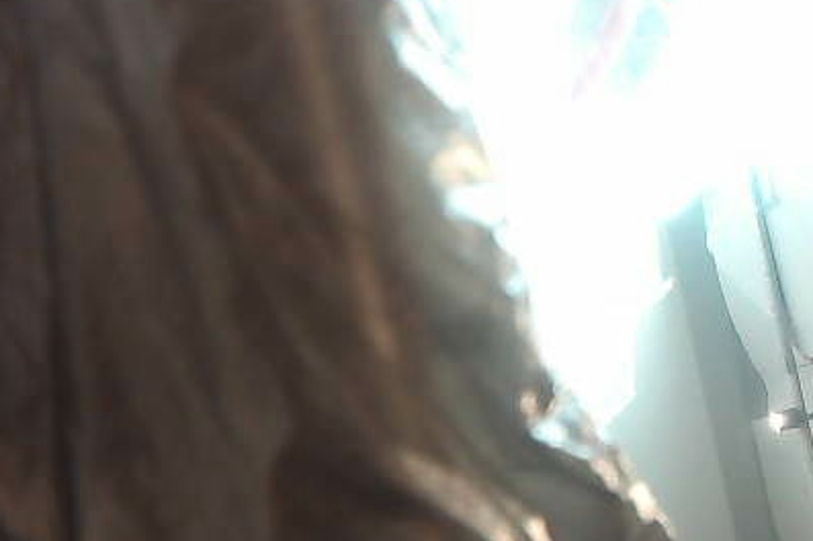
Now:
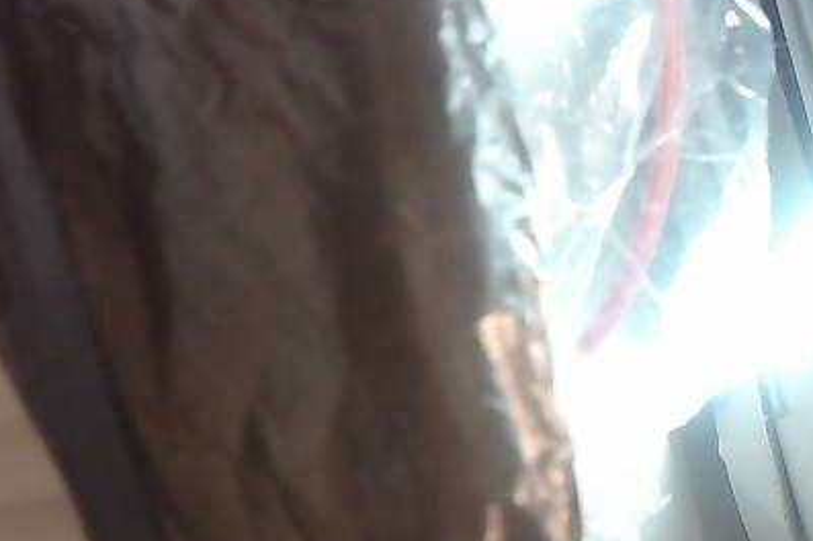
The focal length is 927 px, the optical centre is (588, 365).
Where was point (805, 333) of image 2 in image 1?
[800, 117]
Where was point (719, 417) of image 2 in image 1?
[708, 210]
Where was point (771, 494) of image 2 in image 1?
[759, 286]
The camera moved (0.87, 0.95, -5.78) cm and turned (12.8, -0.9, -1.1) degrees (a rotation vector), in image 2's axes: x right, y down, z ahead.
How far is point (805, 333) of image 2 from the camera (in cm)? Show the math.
In image 1: (800, 117)
Lens distortion: small
Without the rotation = (800, 117) rotated by (-12.8, 0.9, 1.1) degrees = (811, 333)
Parallax in x = 811 - 805 = 6 px, too small to triangulate
Depth by eye ≈ 398.6 cm
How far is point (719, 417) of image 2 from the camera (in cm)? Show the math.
In image 1: (708, 210)
Lens distortion: small
Without the rotation = (708, 210) rotated by (-12.8, 0.9, 1.1) degrees = (722, 421)
Parallax in y = 421 - 417 = 4 px, too small to triangulate
Depth by eye ≈ 523.0 cm
